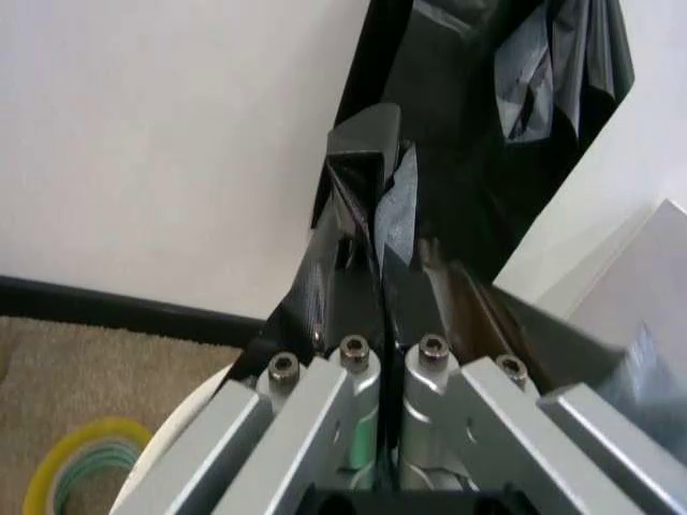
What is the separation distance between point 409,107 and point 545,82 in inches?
5.40

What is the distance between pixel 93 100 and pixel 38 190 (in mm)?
114

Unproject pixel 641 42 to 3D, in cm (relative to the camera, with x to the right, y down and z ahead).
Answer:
(37.5, -20.4, 43.8)

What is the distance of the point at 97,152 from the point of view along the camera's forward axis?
1.251ft

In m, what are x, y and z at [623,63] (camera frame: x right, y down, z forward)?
(0.291, -0.152, 0.361)

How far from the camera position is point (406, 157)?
129 mm

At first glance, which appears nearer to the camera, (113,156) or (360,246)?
(360,246)

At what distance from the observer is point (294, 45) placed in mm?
367

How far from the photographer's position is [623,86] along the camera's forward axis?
0.365 metres

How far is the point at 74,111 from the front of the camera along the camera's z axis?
0.357 metres

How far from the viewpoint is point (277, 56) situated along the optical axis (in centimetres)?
36.9

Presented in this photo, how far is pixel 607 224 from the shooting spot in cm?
58.9

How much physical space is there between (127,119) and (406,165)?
1.188ft

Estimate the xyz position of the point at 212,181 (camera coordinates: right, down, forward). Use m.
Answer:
(-0.159, -0.070, 0.424)

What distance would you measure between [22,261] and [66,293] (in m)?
0.053

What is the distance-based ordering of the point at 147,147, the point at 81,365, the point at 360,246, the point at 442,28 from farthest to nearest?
the point at 81,365 → the point at 147,147 → the point at 442,28 → the point at 360,246

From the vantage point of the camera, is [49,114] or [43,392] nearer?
[49,114]

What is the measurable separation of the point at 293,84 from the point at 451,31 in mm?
169

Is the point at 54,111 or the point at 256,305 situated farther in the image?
the point at 256,305

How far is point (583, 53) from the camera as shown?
1.160ft

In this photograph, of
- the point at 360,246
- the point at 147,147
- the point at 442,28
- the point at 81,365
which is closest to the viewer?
the point at 360,246

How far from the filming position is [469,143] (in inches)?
16.10

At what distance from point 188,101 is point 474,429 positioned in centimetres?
38.9
